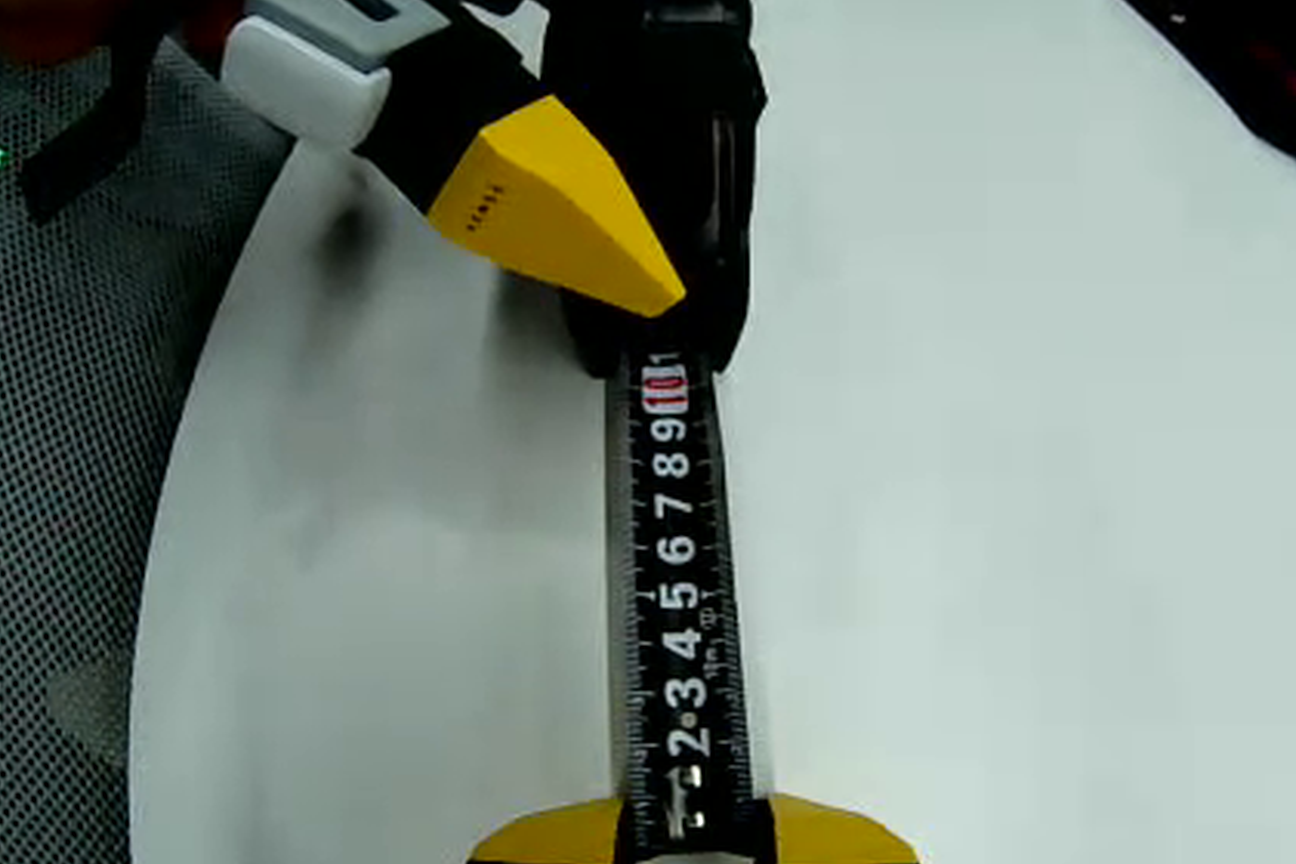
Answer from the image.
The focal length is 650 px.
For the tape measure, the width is 2.2 cm.
